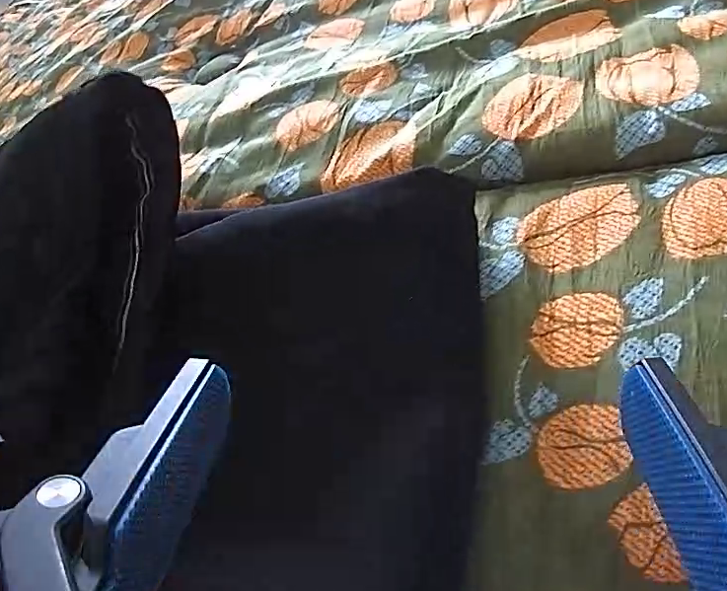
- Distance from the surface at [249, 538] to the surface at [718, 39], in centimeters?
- Looks like 27.0cm.
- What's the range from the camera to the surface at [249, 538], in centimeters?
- Roughly 17.1cm.
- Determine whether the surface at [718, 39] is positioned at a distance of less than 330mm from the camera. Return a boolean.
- True
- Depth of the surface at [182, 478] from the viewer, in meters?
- Looks like 0.096m.
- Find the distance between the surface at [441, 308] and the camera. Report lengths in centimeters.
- It's roughly 19.1cm from the lens.
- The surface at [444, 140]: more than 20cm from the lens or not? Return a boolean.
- True
